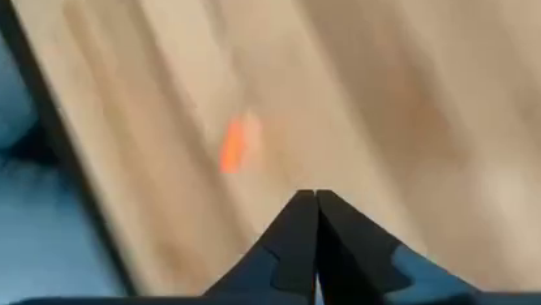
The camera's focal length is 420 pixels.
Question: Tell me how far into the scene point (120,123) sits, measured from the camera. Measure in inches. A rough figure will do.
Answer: 11 inches

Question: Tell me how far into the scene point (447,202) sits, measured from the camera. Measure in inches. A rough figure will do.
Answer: 9 inches

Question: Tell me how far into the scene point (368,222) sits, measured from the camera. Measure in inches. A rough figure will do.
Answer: 3 inches

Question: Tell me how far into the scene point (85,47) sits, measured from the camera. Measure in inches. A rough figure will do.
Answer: 11 inches

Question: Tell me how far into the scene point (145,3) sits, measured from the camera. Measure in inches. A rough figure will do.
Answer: 10 inches

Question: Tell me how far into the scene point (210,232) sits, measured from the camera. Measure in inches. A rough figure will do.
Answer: 11 inches

